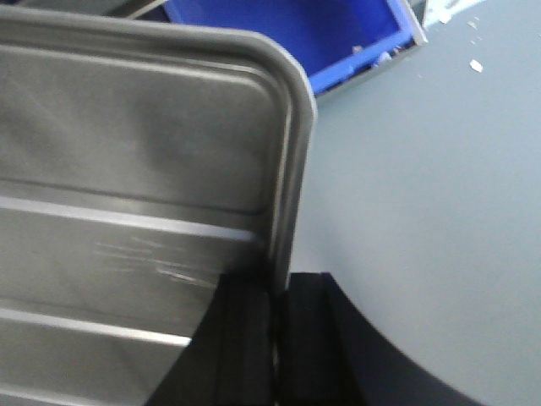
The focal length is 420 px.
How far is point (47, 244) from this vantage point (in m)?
0.147

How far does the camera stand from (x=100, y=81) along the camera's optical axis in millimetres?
102

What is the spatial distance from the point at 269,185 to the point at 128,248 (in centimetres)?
5.9

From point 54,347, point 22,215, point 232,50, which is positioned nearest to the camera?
point 232,50

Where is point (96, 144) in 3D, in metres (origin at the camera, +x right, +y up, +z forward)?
(-0.048, 0.012, 0.116)

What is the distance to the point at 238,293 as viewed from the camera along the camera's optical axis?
98mm

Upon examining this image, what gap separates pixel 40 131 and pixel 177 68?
0.154 feet

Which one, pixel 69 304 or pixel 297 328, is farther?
pixel 69 304

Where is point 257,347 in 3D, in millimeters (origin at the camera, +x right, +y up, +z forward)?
(-2, -30, 79)

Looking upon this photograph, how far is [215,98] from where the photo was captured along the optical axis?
10.1 centimetres

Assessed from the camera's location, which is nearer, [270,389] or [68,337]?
[270,389]

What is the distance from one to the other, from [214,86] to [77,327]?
124 mm

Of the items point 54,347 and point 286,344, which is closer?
point 286,344

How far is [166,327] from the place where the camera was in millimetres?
162

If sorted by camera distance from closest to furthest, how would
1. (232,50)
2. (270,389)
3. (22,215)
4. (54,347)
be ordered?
(270,389) → (232,50) → (22,215) → (54,347)

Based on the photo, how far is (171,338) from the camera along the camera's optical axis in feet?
0.536

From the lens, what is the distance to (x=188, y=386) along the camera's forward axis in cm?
6.8

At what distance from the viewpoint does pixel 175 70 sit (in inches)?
3.87

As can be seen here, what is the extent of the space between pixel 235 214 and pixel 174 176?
21 mm

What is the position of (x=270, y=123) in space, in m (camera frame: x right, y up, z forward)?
(0.000, 0.016, 0.103)

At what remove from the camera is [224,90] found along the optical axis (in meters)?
0.099

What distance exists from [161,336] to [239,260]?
65mm
